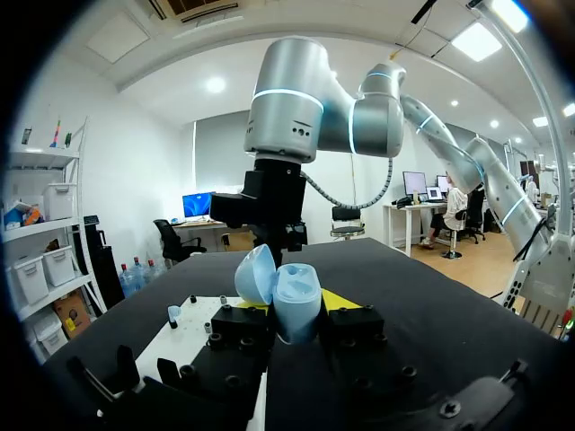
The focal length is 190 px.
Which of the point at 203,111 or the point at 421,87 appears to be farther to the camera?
the point at 203,111

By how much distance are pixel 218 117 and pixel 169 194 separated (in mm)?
1523

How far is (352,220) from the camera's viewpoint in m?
2.033

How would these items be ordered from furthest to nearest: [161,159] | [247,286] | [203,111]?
[203,111] → [161,159] → [247,286]

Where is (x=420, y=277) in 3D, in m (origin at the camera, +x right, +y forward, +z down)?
(0.243, 0.300, 0.113)

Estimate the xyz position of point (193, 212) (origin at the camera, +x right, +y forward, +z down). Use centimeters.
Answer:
(-162.1, 267.7, -10.7)

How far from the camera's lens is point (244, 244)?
1.443m

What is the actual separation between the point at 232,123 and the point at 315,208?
6.427 feet

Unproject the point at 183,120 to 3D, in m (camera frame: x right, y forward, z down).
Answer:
(-1.912, 2.479, -1.670)

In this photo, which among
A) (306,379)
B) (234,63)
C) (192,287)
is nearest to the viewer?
(306,379)

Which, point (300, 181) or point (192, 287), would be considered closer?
point (300, 181)

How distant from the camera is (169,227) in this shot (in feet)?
5.850

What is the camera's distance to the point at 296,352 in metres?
0.173

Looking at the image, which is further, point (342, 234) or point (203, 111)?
point (203, 111)

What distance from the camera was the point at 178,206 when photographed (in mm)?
2686

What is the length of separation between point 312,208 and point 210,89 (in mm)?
2233

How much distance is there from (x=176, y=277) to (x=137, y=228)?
2.152 meters

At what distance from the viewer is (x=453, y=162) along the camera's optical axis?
0.401 m

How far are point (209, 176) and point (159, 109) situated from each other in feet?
4.679

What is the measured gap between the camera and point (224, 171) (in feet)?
9.144

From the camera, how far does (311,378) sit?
13.2 centimetres

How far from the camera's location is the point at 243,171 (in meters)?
2.792

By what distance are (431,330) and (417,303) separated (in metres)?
0.068
